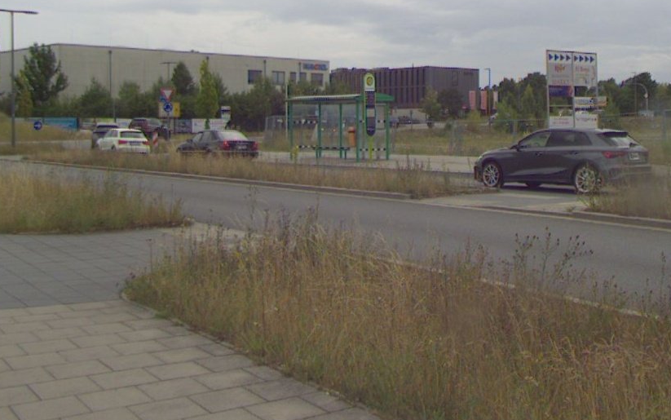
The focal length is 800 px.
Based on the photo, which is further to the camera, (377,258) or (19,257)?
(19,257)

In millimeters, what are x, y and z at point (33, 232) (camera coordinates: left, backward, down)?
(4260, -11643, 287)

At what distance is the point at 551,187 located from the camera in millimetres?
16868

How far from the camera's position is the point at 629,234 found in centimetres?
1030

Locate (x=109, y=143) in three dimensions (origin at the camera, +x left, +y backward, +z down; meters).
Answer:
(9.33, -33.62, -2.69)

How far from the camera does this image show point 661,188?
7.49 metres

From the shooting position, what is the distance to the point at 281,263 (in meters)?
7.83

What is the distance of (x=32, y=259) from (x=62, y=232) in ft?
7.42

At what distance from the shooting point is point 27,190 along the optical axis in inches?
614

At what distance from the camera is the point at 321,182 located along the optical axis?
18228 millimetres

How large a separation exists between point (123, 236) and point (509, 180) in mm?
10904

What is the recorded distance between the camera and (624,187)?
41.4 ft

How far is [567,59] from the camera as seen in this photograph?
72.9 feet

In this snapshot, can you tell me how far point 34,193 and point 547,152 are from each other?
10682 millimetres

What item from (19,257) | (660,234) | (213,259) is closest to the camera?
(660,234)

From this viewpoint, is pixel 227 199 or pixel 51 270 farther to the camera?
pixel 227 199

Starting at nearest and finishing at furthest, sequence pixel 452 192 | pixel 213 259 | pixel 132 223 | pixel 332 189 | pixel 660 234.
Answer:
pixel 660 234 < pixel 213 259 < pixel 132 223 < pixel 452 192 < pixel 332 189

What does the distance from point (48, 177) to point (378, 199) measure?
7257 millimetres

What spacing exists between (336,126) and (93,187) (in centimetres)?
2061

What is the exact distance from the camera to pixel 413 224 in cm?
1177

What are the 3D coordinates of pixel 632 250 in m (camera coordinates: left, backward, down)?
(-3.46, -9.26, 0.45)

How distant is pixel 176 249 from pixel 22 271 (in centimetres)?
175

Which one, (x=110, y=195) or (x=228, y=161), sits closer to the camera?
(x=110, y=195)
